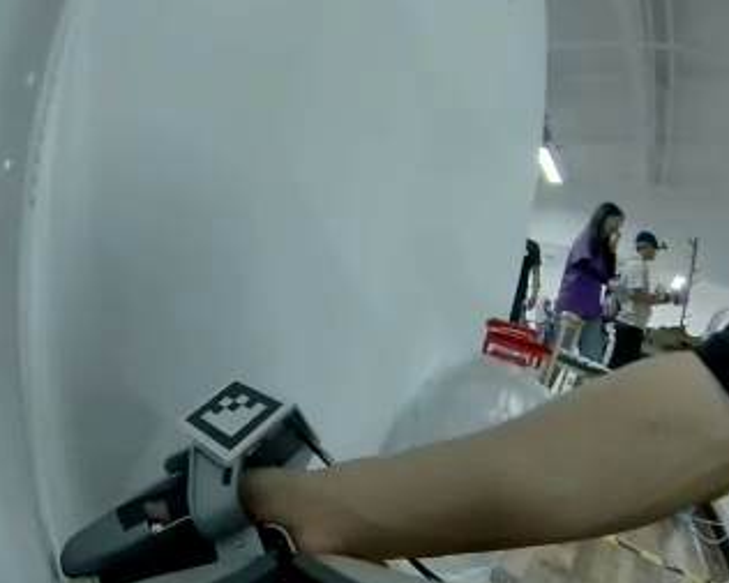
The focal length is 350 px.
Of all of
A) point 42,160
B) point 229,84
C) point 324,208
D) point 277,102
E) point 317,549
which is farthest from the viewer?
point 324,208

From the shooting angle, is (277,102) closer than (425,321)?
Yes

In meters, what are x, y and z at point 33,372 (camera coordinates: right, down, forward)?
(-0.264, 0.048, 0.198)

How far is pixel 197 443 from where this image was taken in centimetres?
18.1

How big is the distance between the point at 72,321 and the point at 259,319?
7.52 inches

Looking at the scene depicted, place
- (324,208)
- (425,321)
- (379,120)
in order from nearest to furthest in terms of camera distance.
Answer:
(324,208) < (379,120) < (425,321)

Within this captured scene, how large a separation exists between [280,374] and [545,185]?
19.799 feet

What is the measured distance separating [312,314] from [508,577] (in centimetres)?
71.4

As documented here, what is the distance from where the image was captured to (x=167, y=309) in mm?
290

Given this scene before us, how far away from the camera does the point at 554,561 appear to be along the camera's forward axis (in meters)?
0.67

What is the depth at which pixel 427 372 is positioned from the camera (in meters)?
0.70

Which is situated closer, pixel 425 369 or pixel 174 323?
pixel 174 323

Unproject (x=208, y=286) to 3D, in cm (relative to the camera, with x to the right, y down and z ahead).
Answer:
(-14.9, -1.0, 32.2)

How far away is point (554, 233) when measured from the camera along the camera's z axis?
5.41m

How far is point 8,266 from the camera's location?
0.18 m

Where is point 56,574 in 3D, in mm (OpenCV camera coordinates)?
(-319, 281, 190)

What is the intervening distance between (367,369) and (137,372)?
35.2 cm

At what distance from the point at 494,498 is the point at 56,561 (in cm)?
41.6

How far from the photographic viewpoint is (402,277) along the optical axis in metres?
0.57

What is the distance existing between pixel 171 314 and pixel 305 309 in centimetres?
16.8

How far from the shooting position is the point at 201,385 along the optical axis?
12.76 inches

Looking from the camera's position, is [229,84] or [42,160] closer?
[42,160]

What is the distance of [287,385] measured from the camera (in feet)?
1.36
